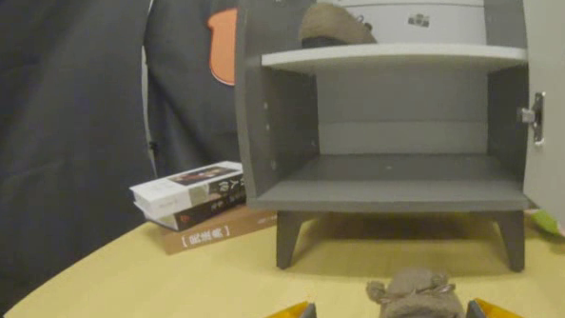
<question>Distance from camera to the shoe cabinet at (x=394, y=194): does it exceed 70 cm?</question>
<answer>no</answer>
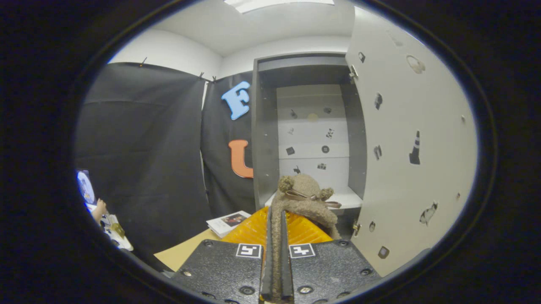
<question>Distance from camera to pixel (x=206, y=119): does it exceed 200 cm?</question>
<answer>no</answer>
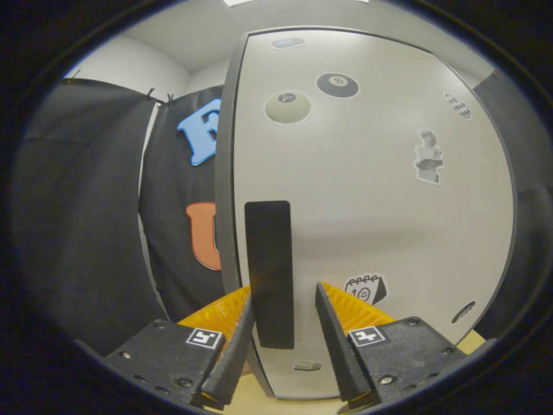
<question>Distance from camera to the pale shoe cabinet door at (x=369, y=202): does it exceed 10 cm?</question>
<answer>yes</answer>
